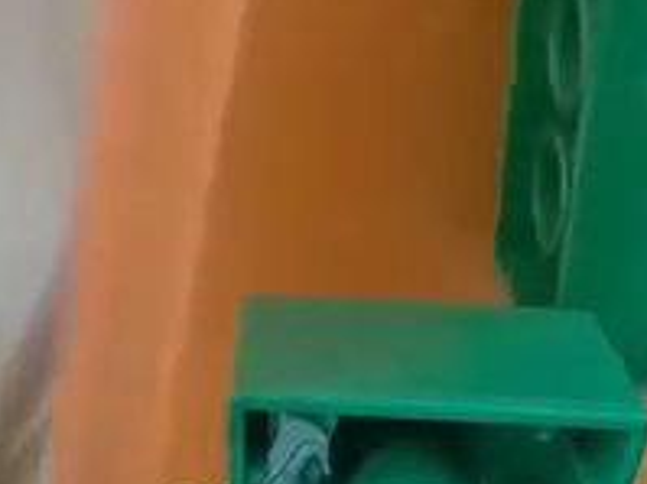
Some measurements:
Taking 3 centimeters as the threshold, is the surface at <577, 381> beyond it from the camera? Yes
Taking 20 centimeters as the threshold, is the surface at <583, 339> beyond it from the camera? No
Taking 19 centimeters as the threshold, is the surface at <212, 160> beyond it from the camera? No
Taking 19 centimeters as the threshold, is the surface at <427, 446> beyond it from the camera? No
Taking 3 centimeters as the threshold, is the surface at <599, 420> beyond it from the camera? Yes
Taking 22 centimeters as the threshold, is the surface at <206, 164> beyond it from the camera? No
